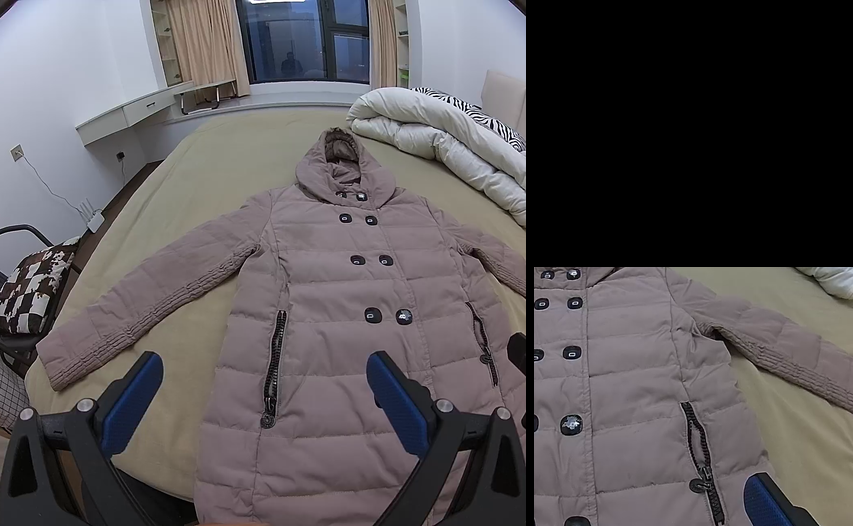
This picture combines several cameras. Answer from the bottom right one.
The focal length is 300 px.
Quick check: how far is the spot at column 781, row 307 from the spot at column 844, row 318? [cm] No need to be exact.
19 cm
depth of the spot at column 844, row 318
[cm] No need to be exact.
63 cm
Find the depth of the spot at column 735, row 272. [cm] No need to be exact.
63 cm
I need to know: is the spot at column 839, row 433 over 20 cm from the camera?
yes
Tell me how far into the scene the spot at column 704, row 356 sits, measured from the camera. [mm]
417 mm
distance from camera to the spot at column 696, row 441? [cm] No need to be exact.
34 cm
